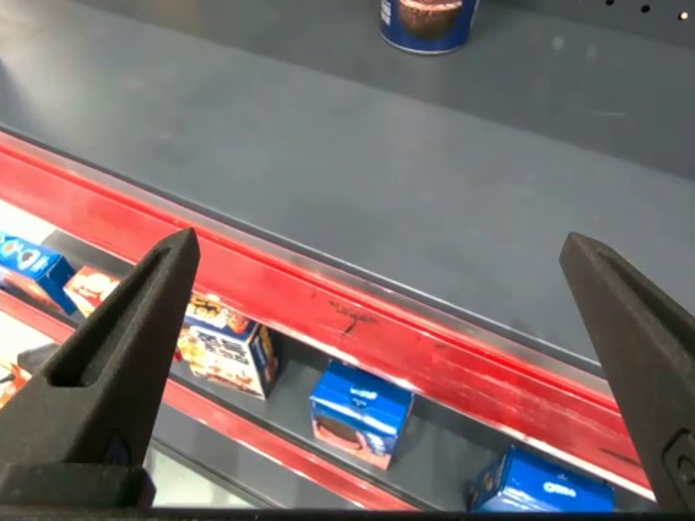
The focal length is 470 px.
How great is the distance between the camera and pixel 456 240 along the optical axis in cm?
26.3

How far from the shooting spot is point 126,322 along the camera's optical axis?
0.300ft

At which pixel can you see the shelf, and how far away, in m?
(497, 188), 0.287 m

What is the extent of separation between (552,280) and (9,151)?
335 millimetres

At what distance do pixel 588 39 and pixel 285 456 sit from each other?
53.6cm

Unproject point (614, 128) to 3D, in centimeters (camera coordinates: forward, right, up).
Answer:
(32.5, 18.6, 9.3)

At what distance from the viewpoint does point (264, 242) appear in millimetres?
260

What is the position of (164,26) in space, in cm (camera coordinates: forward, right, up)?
(37.4, -14.8, 18.8)

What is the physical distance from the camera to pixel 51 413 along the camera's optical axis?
70 millimetres

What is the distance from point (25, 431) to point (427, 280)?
20.1 cm

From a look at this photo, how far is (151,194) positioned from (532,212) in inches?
8.83

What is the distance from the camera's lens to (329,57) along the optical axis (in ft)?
1.171

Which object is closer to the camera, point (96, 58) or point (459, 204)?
point (459, 204)

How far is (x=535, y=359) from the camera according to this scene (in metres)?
0.224

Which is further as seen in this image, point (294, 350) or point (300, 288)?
point (294, 350)

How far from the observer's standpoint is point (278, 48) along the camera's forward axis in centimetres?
36.1

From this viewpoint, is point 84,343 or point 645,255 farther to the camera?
point 645,255

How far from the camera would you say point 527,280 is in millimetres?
251
